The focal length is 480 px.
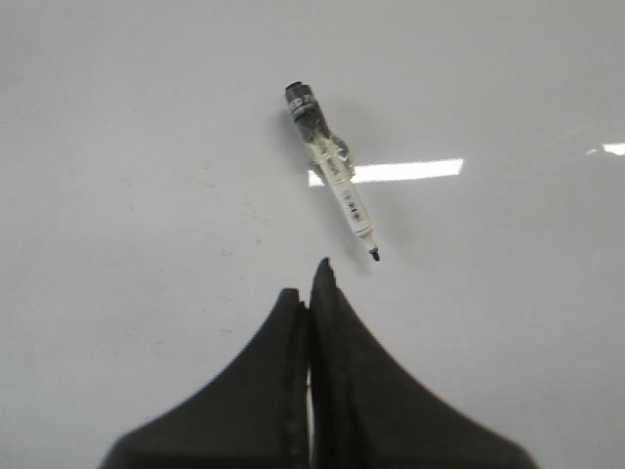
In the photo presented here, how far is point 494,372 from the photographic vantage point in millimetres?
366

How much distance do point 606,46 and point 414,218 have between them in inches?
7.74

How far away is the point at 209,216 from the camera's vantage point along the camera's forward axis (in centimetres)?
35.0

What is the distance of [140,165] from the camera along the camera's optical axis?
1.136 ft

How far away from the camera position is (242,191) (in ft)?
1.153

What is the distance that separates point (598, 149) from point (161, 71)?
1.085 feet

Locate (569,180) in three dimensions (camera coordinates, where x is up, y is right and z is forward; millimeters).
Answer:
(25, 195, 367)

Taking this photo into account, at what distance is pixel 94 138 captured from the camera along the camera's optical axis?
0.344 metres

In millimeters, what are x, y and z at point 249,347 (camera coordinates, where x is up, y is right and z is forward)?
(-26, -12, 92)

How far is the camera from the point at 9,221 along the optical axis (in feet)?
1.120

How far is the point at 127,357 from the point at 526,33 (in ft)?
1.245

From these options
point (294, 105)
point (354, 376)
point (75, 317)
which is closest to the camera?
point (354, 376)

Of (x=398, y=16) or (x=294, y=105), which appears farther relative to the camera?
(x=398, y=16)

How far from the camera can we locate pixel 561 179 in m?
0.366

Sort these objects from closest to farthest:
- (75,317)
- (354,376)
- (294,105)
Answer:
1. (354,376)
2. (294,105)
3. (75,317)

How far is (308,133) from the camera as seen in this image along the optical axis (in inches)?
12.89

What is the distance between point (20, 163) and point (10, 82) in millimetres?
57

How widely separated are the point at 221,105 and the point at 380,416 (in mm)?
311

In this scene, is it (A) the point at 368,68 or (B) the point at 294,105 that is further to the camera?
(A) the point at 368,68

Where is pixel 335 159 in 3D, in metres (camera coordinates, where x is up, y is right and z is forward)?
(0.037, 0.015, 0.331)

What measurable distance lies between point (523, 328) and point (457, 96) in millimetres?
183

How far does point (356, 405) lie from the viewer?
70 millimetres
